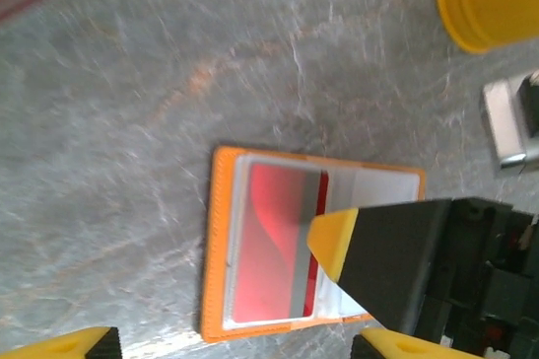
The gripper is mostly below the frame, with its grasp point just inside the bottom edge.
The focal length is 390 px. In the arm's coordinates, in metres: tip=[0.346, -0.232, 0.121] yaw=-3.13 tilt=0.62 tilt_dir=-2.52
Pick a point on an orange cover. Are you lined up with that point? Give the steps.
Orange cover: pixel (223, 172)
Spot straight below the gripper: (125, 254)
Error right in the image ~ 0.049 m
Error up in the image ~ 0.037 m
Image right, in the arm's axes = (cos(yaw), sin(yaw)) = (cos(-3.13), sin(-3.13)) = (-1.000, -0.012)
Image up, in the arm's axes = (-sin(yaw), cos(yaw)) = (0.012, -1.000)
Move = error right * image right + error up * image up = 0.049 * (-1.000, -0.012) + 0.037 * (0.012, -1.000) = (-0.049, -0.038) m
New position = tip + move = (0.346, -0.232) + (-0.049, -0.038) = (0.297, -0.270) m
Distance to move = sqrt((-0.049)**2 + (-0.038)**2) = 0.062 m
Lined up (within 0.02 m)? 0.062 >= 0.02, so no
